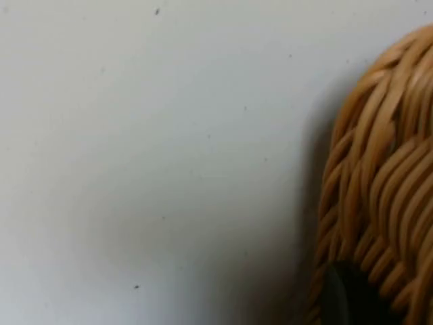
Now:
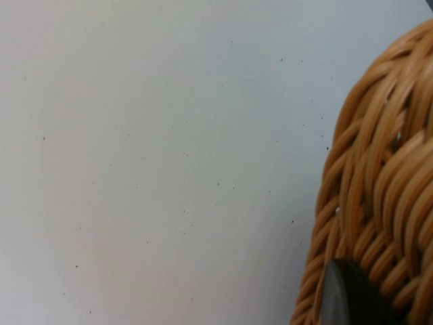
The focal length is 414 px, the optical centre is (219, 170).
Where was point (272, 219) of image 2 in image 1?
hidden
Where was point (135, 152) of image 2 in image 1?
[276, 105]
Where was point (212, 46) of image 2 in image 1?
out of view
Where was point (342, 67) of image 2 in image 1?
out of view
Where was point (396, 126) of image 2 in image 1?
moved
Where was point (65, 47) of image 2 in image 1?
out of view
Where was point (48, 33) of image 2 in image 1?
out of view
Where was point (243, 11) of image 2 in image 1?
out of view
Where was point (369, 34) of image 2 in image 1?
out of view
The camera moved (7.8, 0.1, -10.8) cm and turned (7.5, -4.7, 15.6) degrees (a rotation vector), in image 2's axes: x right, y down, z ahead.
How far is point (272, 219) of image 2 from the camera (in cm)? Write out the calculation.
Match in image 1: hidden, so can't triangulate
Estimated depth ≈ 32.4 cm
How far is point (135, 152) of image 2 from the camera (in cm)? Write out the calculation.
Match in image 1: (276, 105)
Lens distortion: small
Corrected for the turn = (276, 105) rotated by (-7.5, 4.7, -15.6) degrees = (297, 141)
Parallax in x = 297 - 135 = 162 px
Pixels from centre = 297 - 219 = 78 px
Depth = (focal length · move right - pixels from centre · move ahead) / parallax = (414 · 7.8 - 78 · (-10.8)) / 162 = (3229.2 - (-842.4)) / 162 = 4071.6 / 162 = 25.1 cm
